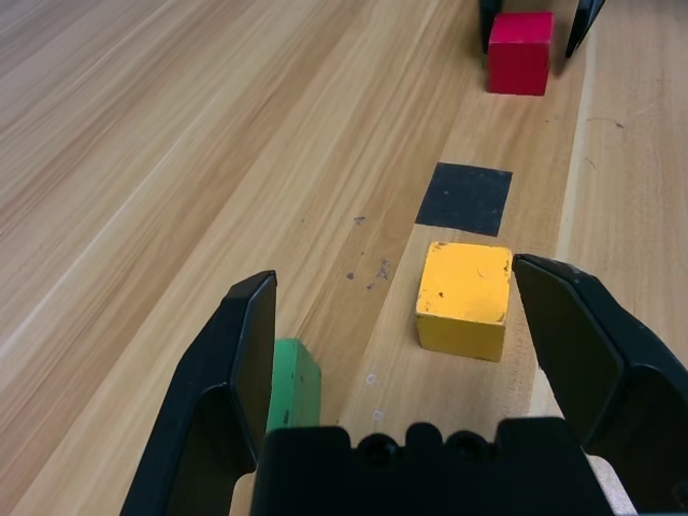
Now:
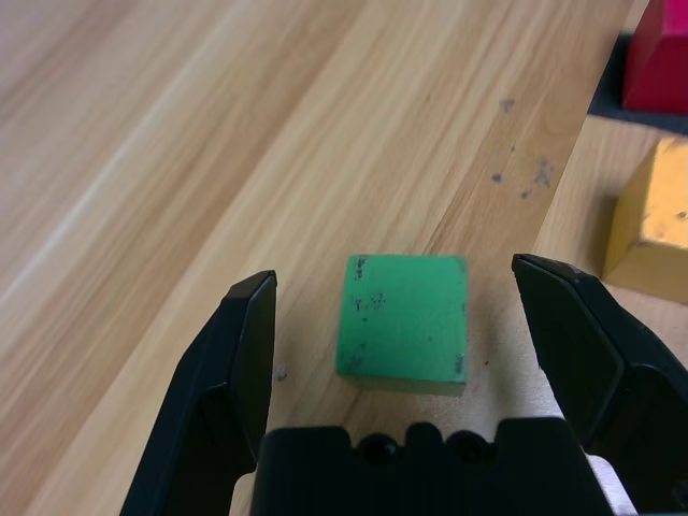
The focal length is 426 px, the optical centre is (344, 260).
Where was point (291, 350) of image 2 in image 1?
hidden
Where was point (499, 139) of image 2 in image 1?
[353, 246]
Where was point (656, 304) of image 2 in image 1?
[460, 361]
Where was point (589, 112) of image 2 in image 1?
[416, 221]
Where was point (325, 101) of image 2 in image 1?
[227, 227]
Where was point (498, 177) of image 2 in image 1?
[351, 276]
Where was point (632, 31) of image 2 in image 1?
[445, 162]
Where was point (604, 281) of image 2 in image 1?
[423, 347]
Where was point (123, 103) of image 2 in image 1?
[68, 239]
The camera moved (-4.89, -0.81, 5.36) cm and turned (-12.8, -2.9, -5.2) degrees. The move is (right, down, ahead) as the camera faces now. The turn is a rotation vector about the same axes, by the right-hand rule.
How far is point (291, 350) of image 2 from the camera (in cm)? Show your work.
Match in image 1: hidden, so can't triangulate
Estimated depth ≈ 16.8 cm
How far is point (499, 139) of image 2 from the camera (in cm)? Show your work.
Match in image 1: (353, 246)
Lens distortion: small
Without the rotation = (353, 246) rotated by (12.8, 2.9, 5.2) degrees = (381, 150)
Disparity in x = 381 - 499 = -118 px
Pixels from centre = 381 - 344 = 37 px
Depth = (focal length · move right - pixels from centre · move ahead) / disparity = (426 · (-4.89) - 37 · 5.36) / (-118) = (-2083.14 - 198.32) / (-118) = -2281.46 / (-118) = 19.3 cm
